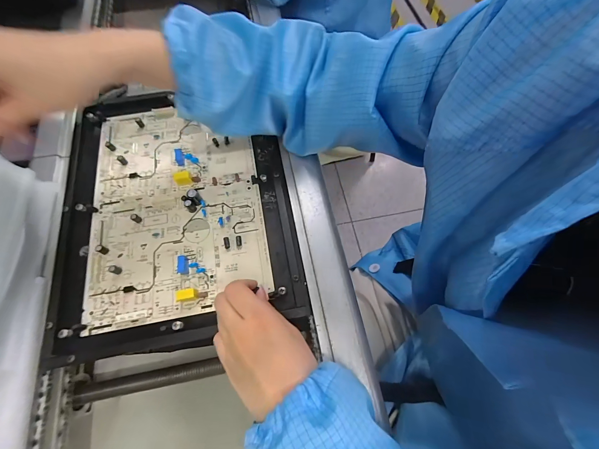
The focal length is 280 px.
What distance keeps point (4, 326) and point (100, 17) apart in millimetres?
521

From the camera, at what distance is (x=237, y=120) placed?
0.285 m

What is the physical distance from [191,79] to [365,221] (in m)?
0.919

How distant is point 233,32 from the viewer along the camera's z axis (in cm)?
26.6

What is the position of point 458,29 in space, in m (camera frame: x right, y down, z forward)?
(0.115, -0.141, 0.200)

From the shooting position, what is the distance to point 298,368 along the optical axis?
0.676 feet

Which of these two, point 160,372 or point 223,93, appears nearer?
point 223,93

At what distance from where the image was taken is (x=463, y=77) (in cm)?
18.6

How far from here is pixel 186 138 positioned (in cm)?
37.3

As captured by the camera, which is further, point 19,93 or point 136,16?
point 136,16

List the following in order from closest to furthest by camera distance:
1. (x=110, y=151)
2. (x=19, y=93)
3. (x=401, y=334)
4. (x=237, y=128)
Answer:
1. (x=19, y=93)
2. (x=237, y=128)
3. (x=110, y=151)
4. (x=401, y=334)

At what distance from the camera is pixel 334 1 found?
561 mm

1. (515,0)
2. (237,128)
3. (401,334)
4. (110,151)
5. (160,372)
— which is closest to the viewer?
(515,0)

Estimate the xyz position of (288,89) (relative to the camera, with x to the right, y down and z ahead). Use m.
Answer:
(-0.011, -0.133, 0.272)

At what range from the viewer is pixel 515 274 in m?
0.207

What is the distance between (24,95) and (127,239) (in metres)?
0.157

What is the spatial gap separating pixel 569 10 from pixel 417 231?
37.4cm

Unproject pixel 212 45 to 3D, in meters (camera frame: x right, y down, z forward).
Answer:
(-0.078, -0.160, 0.248)

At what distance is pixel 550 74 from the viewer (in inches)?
5.96

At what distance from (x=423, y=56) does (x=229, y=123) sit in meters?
0.184

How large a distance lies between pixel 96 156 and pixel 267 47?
261mm

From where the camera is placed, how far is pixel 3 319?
254 mm

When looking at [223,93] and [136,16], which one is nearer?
[223,93]
